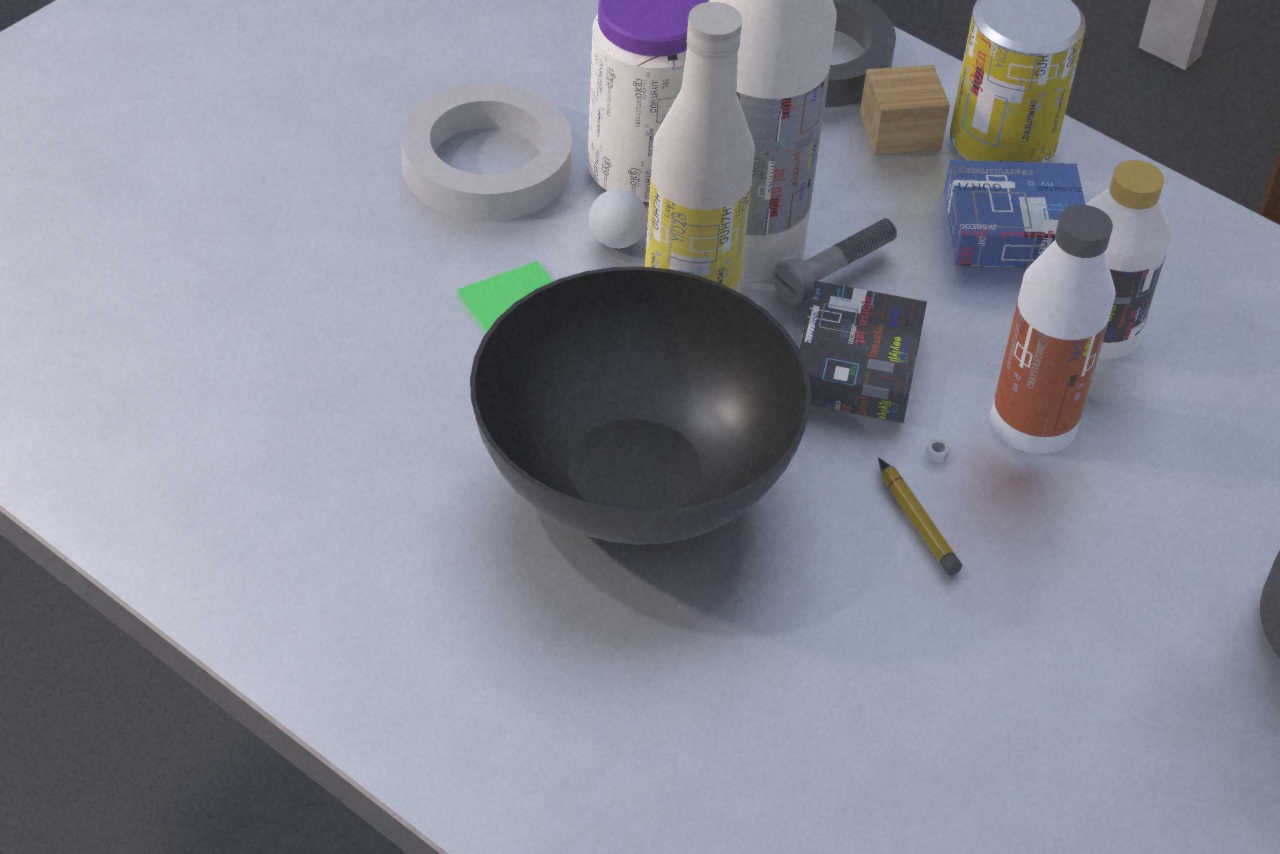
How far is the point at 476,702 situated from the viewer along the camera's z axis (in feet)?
3.916

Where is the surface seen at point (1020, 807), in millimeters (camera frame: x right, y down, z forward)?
(200, 200, 1165)

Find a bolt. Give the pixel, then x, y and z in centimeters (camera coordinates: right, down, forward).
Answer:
(804, 274), at (10.3, -9.6, 139.3)

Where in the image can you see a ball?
[618, 218]

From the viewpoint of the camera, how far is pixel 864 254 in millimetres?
1429

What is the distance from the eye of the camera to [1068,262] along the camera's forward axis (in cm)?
124.0

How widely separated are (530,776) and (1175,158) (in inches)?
71.31

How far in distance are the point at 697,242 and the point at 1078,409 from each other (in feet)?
0.813

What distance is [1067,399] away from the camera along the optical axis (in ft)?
4.273

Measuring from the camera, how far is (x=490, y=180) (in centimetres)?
144.4

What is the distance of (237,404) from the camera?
1333mm

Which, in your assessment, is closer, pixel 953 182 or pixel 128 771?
pixel 953 182

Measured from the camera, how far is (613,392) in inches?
52.74

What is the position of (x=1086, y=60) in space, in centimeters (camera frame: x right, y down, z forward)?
(57.8, -47.5, 286.8)

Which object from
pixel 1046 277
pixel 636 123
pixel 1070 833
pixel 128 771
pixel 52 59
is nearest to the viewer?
pixel 1070 833

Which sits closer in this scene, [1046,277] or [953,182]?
[1046,277]

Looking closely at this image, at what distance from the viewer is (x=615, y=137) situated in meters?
1.432

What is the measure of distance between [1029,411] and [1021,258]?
164mm
